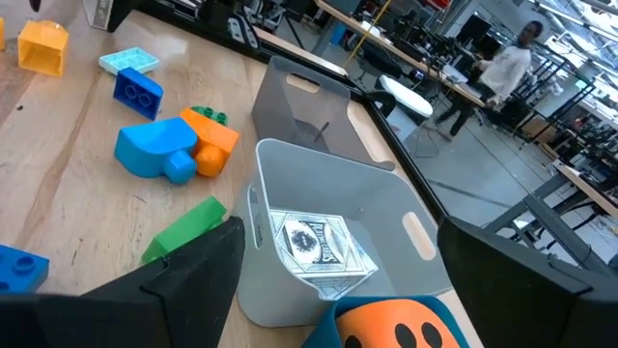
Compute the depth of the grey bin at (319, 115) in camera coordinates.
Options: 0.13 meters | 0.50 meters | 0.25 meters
0.50 meters

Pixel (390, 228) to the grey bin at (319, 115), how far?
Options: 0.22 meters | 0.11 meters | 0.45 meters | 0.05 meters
0.22 meters

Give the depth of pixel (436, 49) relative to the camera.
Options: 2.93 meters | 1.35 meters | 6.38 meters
2.93 meters

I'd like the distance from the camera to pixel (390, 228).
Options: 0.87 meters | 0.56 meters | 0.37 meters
0.37 meters

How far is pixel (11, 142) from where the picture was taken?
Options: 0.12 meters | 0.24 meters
0.24 meters

